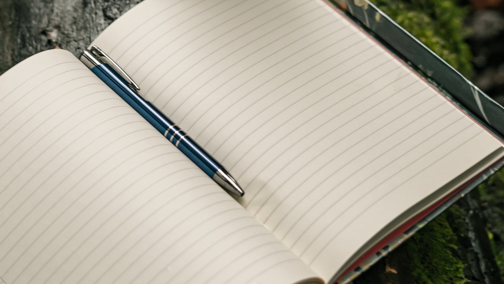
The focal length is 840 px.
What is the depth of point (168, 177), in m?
0.47
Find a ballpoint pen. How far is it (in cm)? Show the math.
Location: (156, 116)
Edges: (83, 50), (243, 195)
Apparent size = sqrt((243 - 83)^2 + (195 - 50)^2) = 216 px
Real size ≈ 13.1 cm
Depth = focal length * real size / apparent size = 840 * 13.1 / 216 = 50.9 cm
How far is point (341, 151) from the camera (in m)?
0.50
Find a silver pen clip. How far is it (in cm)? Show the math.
Location: (113, 65)
Edges: (88, 46), (138, 88)
Apparent size = sqrt((138 - 88)^2 + (88 - 46)^2) = 65 px
Real size ≈ 4.1 cm
Depth = focal length * real size / apparent size = 840 * 4.1 / 65 = 53.0 cm
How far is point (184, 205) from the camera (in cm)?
46.5
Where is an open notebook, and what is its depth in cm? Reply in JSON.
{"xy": [163, 231], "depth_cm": 45.9}
